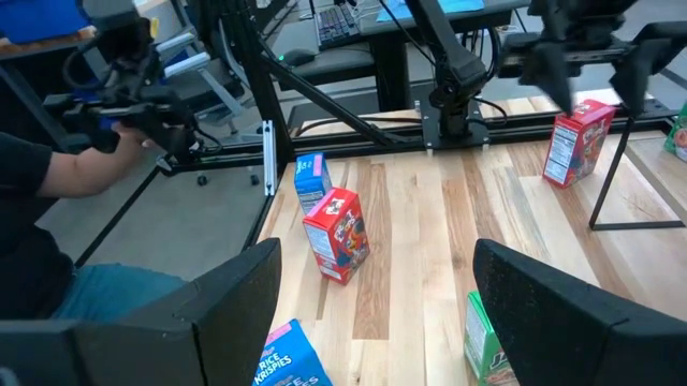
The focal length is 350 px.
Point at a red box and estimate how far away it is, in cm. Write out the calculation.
Location: (580, 140)
Opposite edges: (559, 187), (590, 99)
Size in pixels = √((590 − 559)² + (187 − 99)²) = 93 px
Physical size ≈ 14.2 cm
Distance from the camera = focal length × physical size ÷ size in pixels = 350 × 14.2 ÷ 93 = 53.4 cm
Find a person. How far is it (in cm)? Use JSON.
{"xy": [43, 193], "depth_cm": 60.1}
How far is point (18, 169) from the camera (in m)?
0.555
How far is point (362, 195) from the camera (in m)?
0.652
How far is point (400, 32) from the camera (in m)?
0.988
